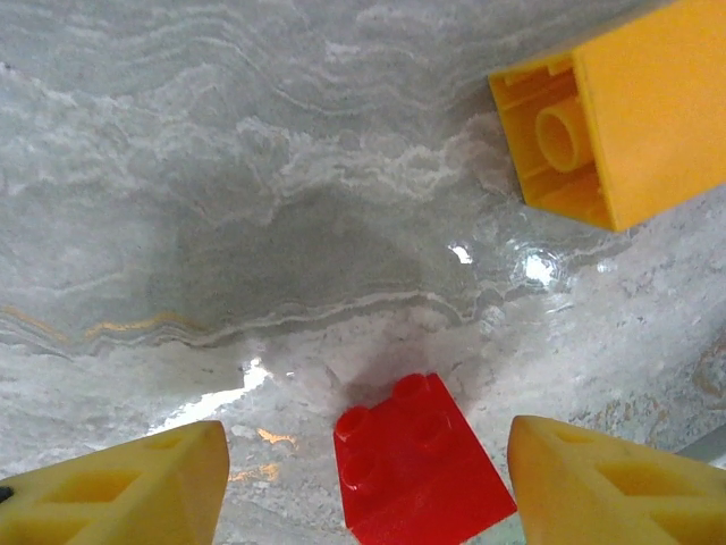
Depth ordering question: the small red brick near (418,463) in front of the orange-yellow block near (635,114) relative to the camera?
no
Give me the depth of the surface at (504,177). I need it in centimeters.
roughly 10.3 centimeters
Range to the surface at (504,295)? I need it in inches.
roughly 4.4 inches
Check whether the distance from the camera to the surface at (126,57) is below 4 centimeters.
no
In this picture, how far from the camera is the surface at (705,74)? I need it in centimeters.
roughly 7.0 centimeters
